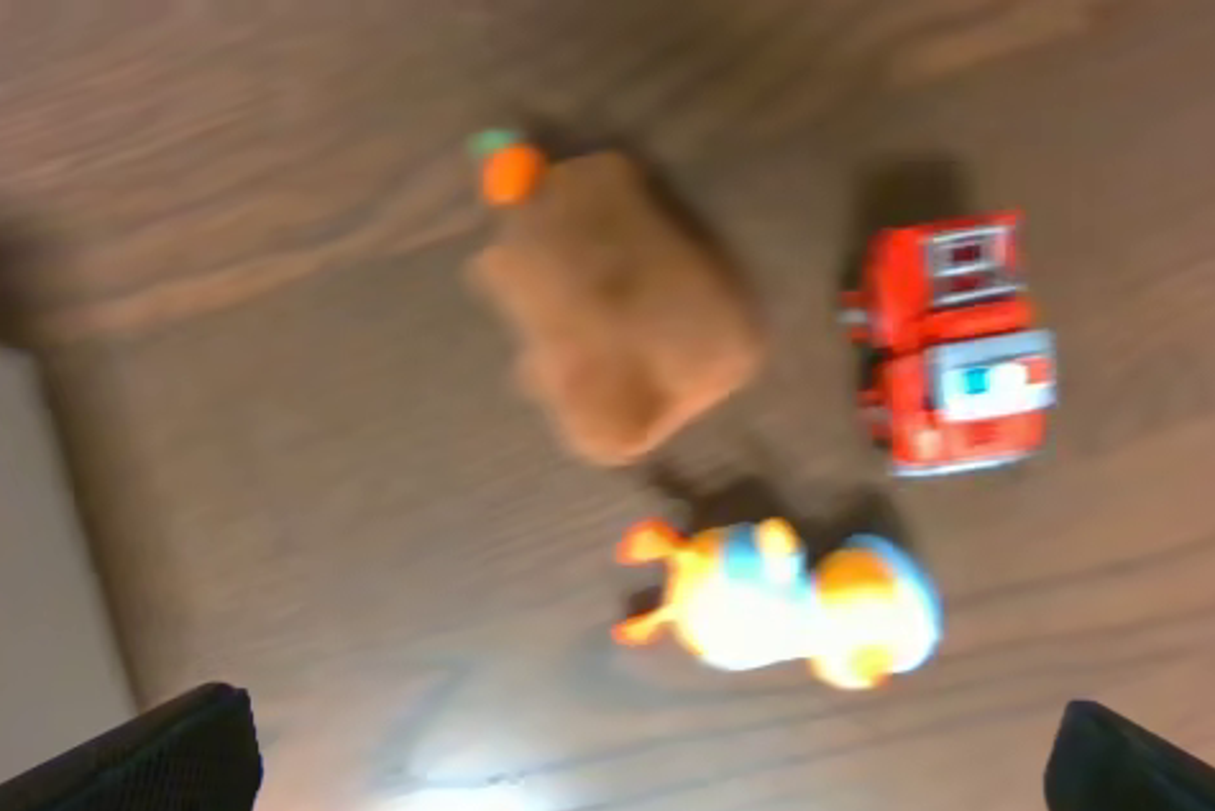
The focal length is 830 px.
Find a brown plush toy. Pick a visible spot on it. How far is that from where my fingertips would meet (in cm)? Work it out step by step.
Where the fingertips would meet: at (637, 762), depth ≈ 9.5 cm
Brown plush toy: at (615, 295), depth ≈ 29.0 cm
Forward = object depth - fingertip depth = 29.0 - 9.5 = 19.5 cm
Right of the fingertips ≈ -0.8 cm
Down from the fingertips ≈ -9.1 cm
Straight-line distance = √(forward² + right² + down²) = √(19.5² + (-0.8)² + (-9.1)²) = 21.5 cm
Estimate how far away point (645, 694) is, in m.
0.35
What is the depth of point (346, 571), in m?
0.36
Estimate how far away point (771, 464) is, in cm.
35.6
